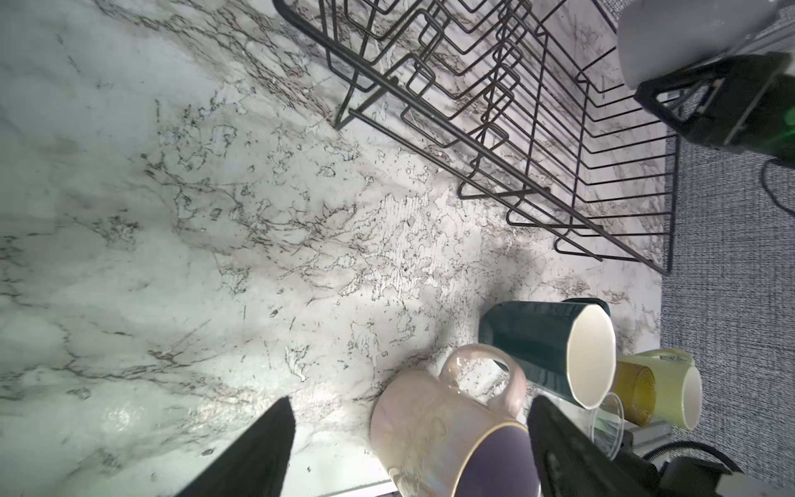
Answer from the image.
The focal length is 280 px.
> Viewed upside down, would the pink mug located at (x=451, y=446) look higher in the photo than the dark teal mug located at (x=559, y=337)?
yes
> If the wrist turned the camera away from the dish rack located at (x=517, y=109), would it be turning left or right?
left
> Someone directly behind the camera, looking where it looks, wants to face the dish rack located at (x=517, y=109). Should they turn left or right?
right
